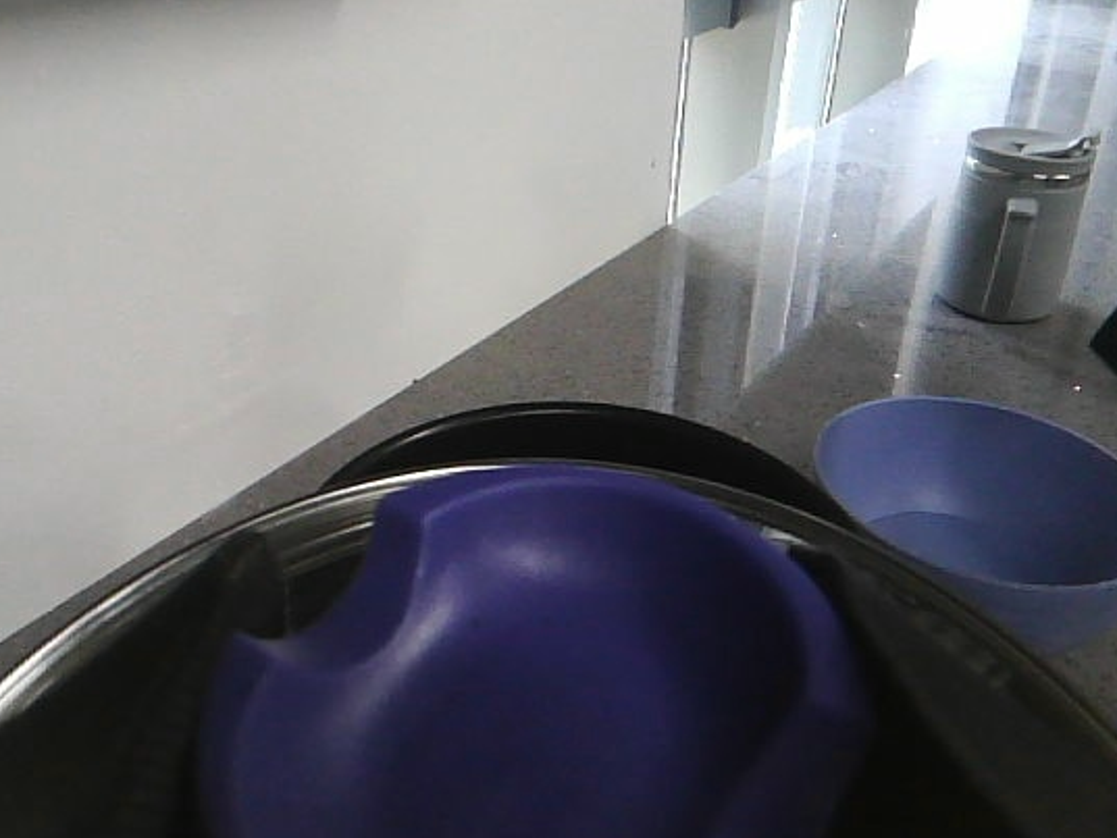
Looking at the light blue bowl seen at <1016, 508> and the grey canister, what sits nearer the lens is the light blue bowl.
